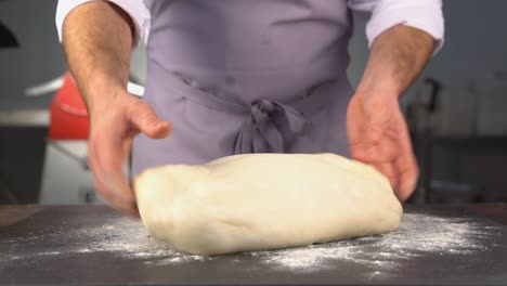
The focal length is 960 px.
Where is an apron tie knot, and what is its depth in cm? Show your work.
Position in the image: (269, 128)
Endpoints: (234, 143), (301, 114)
Span in the image = √((301 - 234)² + (143 - 114)²) = 73 px
Actual span ≈ 12.3 cm
Depth = focal length × actual span / span in the image = 960 × 12.3 / 73 = 161.8 cm
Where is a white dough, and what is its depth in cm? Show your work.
Position in the image: (263, 202)
Endpoints: (138, 204), (395, 197)
Span in the image = √((395 - 138)² + (204 - 197)²) = 257 px
Actual span ≈ 34.5 cm
Depth = focal length × actual span / span in the image = 960 × 34.5 / 257 = 128.9 cm
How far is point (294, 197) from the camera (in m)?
1.295
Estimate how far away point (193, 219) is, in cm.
123.0
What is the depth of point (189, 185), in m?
1.269
